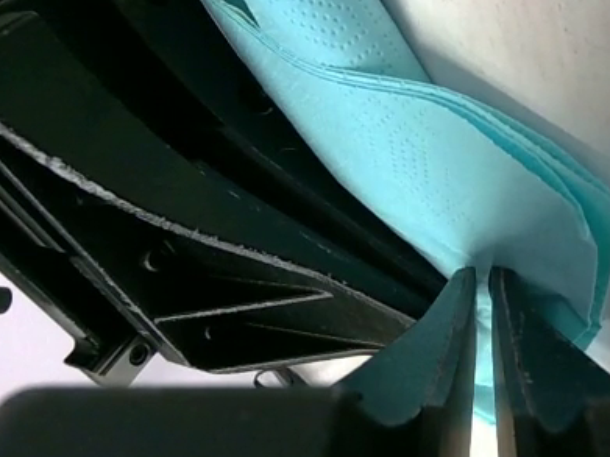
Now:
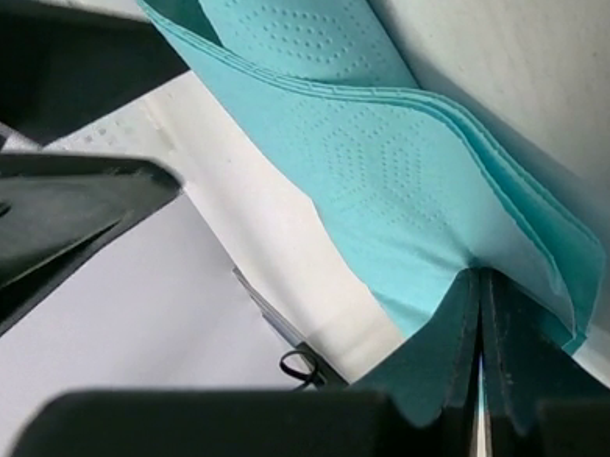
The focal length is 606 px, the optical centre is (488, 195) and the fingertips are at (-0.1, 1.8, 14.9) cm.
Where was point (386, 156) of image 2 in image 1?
[394, 146]
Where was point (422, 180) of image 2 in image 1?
[428, 172]
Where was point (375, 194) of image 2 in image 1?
[387, 182]
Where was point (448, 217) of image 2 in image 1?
[458, 210]
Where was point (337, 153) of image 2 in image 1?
[351, 137]
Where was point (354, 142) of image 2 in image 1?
[365, 128]
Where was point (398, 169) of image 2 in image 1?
[406, 160]
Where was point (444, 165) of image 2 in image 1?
[450, 156]
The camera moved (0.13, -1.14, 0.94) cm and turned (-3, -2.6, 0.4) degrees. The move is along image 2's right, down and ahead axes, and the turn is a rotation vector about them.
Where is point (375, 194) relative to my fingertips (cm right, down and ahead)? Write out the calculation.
In image 1: (387, 182)
Lens distortion: small
Without the rotation = (387, 182) rotated by (3, 2.6, -0.4) degrees = (415, 151)
Shift in y = 151 - 194 = -43 px
Pixels from centre = 151 - 195 = -44 px
Depth = (focal length × move down - pixels from centre × move ahead) / shift = (606 × (-1.14) - (-44) × 0.94) / (-43) = (-690.84 - (-41.36)) / (-43) = -649.48 / (-43) = 15.1 cm
Right of the camera = (x - centre x) × depth / focal length = (375 - 488) × 15.1 / 606 = -2.8 cm
Down from the camera = (y - centre y) × depth / focal length = (194 - 195) × 15.1 / 606 = 0.0 cm
Offset = (right, down, depth) - fingertips = (-2.8, 0.0, 15.1) - (-0.1, 1.8, 14.9) = (-2.7, -1.8, 0.2) cm
Between the fingers? maybe
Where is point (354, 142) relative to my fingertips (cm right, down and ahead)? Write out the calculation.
In image 1: (365, 128)
Lens distortion: small
Without the rotation = (365, 128) rotated by (3, 2.6, -0.4) degrees = (392, 97)
Shift in y = 97 - 142 = -45 px
Pixels from centre = 97 - 195 = -98 px
Depth = (focal length × move down - pixels from centre × move ahead) / shift = (606 × (-1.14) - (-98) × 0.94) / (-45) = (-690.84 - (-92.12)) / (-45) = -598.72 / (-45) = 13.3 cm
Right of the camera = (x - centre x) × depth / focal length = (354 - 488) × 13.3 / 606 = -2.9 cm
Down from the camera = (y - centre y) × depth / focal length = (142 - 195) × 13.3 / 606 = -1.2 cm
Offset = (right, down, depth) - fingertips = (-2.9, -1.2, 13.3) - (-0.1, 1.8, 14.9) = (-2.8, -3.0, -1.6) cm
Between the fingers? no
